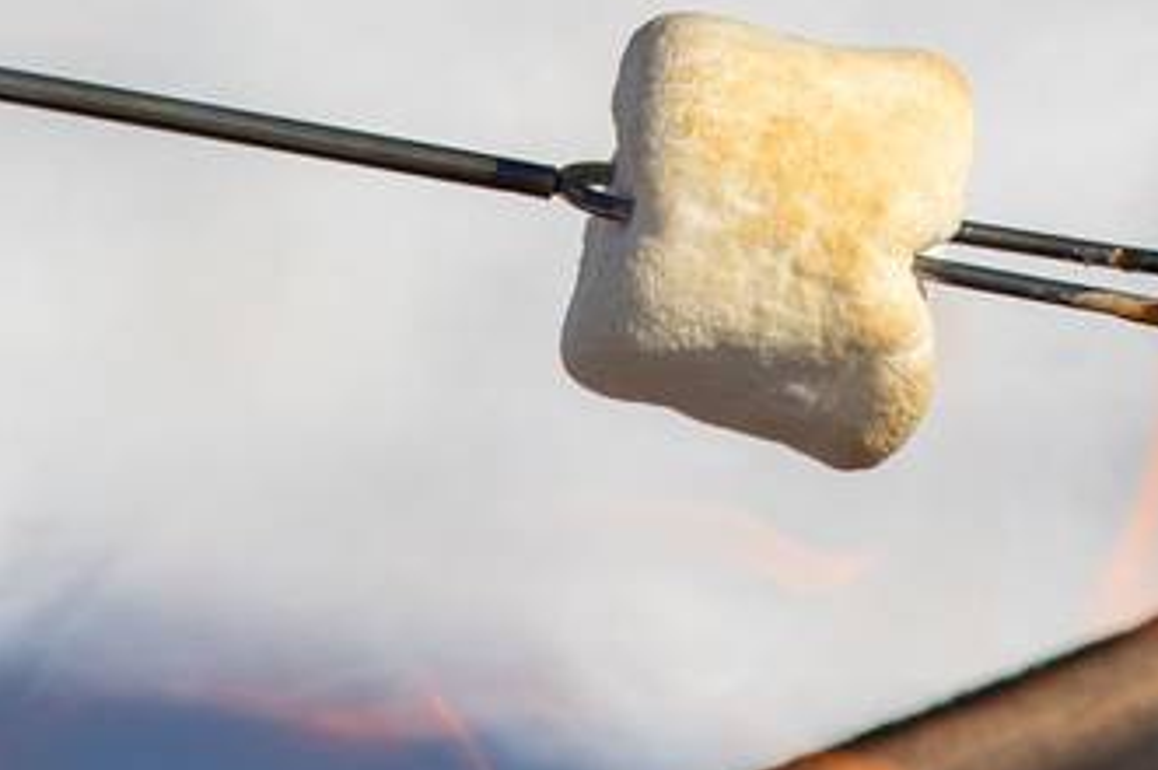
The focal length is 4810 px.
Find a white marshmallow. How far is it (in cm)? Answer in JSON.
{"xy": [774, 236], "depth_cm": 36.5}
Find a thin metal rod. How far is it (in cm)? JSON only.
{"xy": [1107, 302], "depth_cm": 36.4}
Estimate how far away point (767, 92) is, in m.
0.367
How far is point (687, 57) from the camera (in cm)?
36.7
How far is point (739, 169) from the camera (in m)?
0.366
